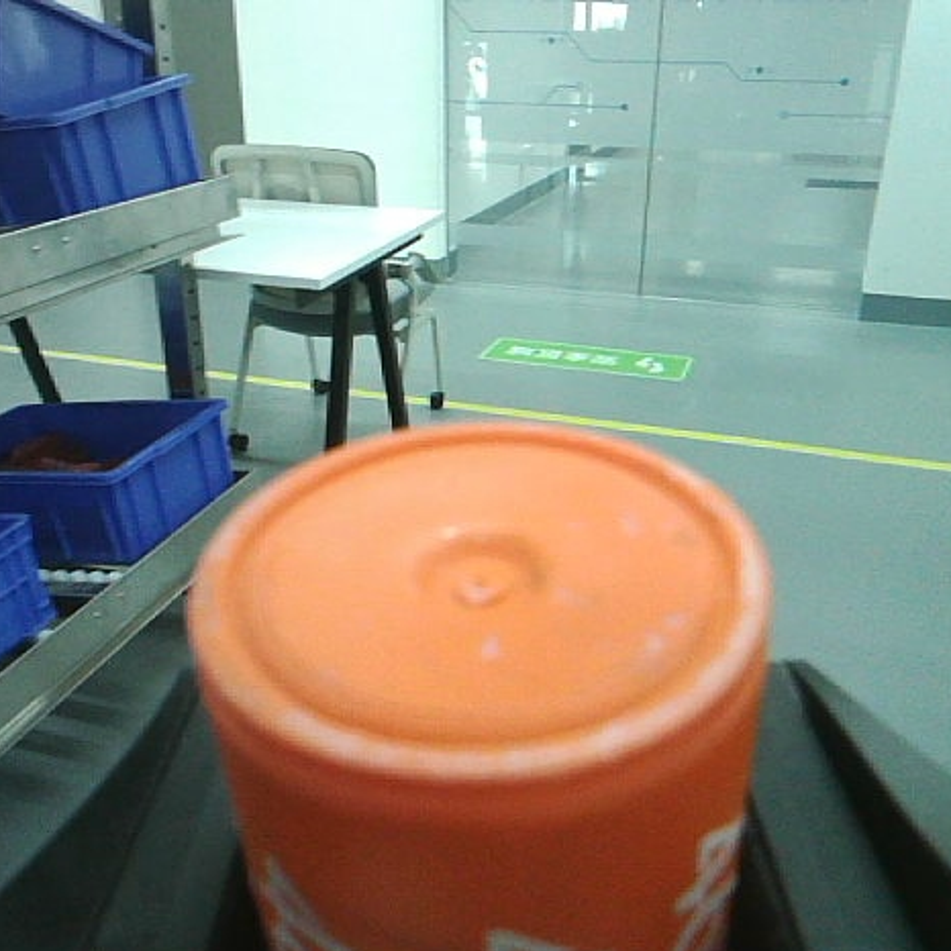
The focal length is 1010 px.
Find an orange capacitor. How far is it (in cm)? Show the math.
Pixel: (476, 694)
Edges: (207, 701), (760, 701)
Size in pixels = 760 - 207 = 553 px
Real size ≈ 4.1 cm
Distance from the camera = focal length * real size / size in pixels = 1010 * 4.1 / 553 = 7.5 cm
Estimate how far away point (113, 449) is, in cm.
161.2
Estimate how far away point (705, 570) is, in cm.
8.0
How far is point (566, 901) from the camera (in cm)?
7.1
